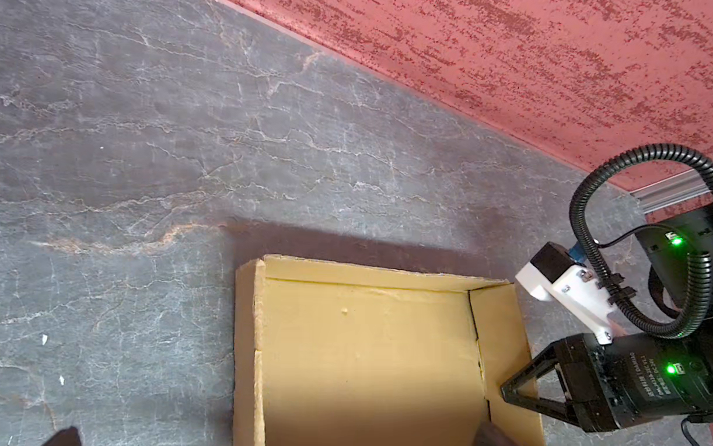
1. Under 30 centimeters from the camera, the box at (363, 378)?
no
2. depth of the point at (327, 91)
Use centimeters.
48.0 centimeters
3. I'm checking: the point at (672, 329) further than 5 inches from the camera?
yes
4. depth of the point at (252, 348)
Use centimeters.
27.3 centimeters
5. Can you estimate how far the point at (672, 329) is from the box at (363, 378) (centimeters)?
22.7 centimeters
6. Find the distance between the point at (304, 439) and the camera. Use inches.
12.7 inches
